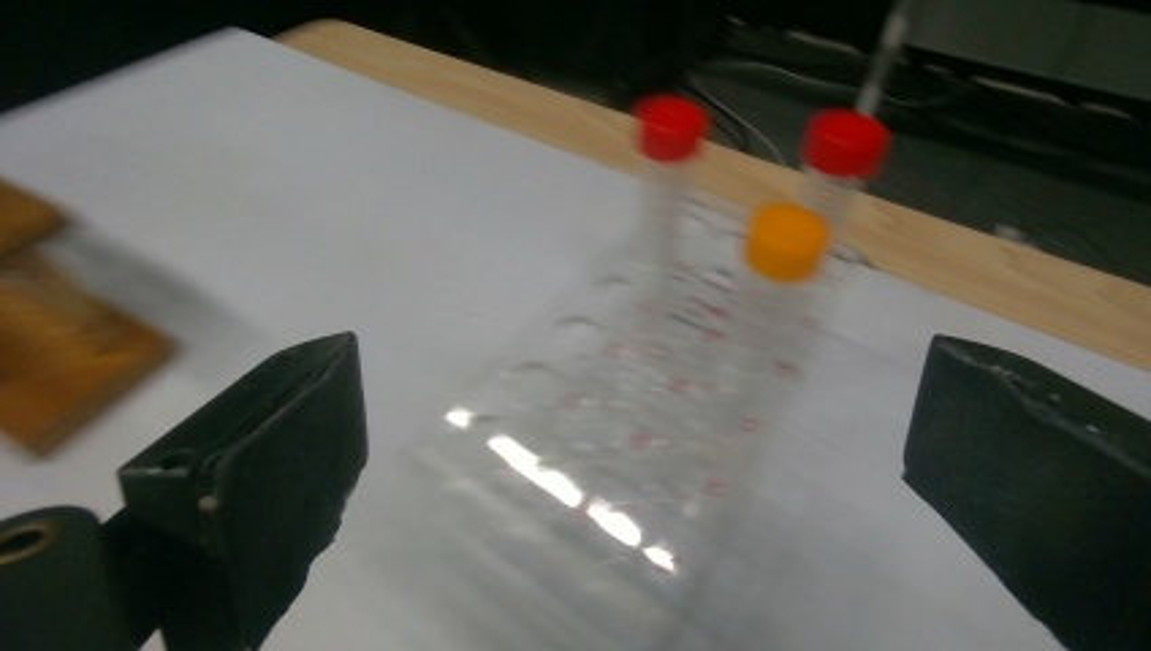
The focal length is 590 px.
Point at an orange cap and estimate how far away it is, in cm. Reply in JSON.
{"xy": [788, 231], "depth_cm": 14.9}
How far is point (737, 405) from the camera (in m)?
0.175
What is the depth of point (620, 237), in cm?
33.5
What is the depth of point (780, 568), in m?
0.213
